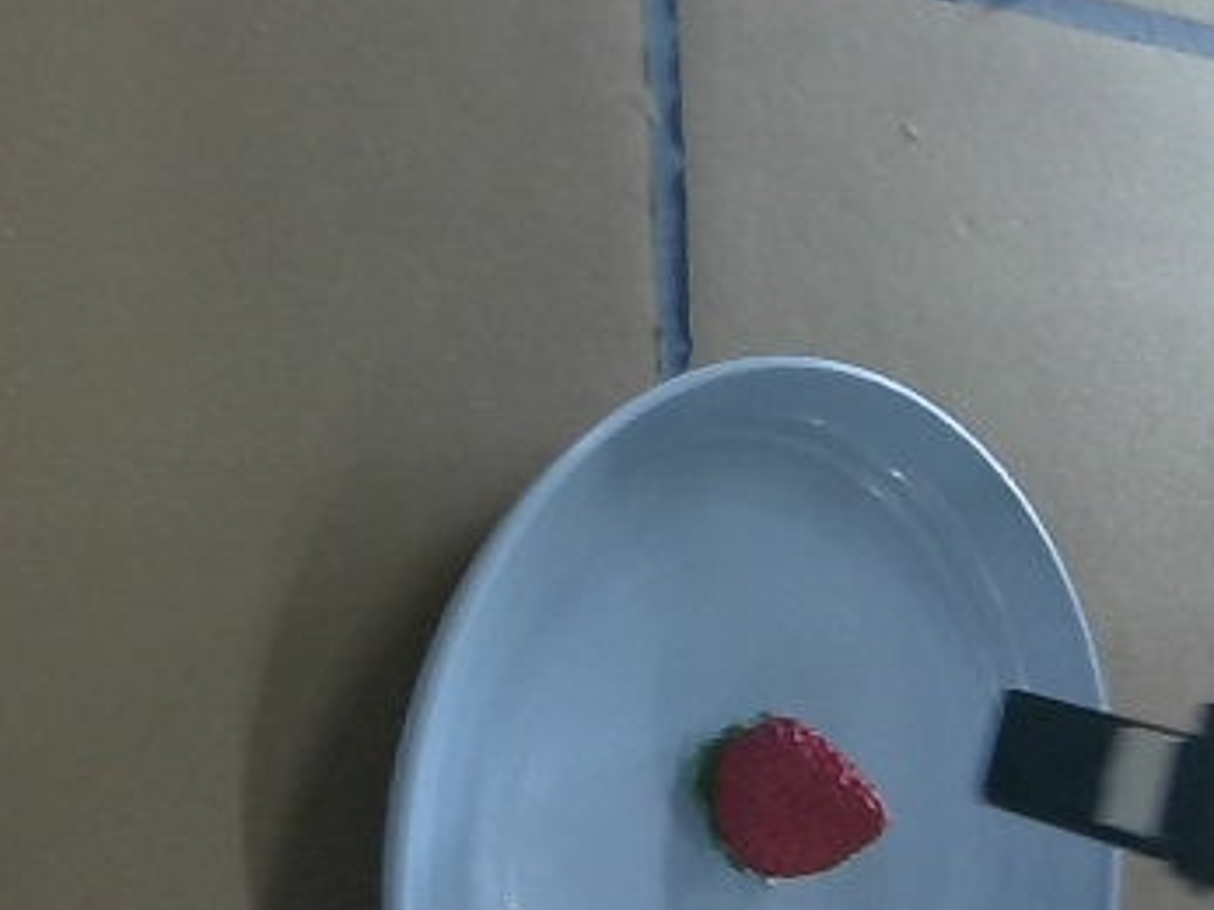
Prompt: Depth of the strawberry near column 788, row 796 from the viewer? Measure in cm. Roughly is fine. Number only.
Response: 34

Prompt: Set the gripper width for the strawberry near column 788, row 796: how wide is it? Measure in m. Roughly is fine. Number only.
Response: 0.03

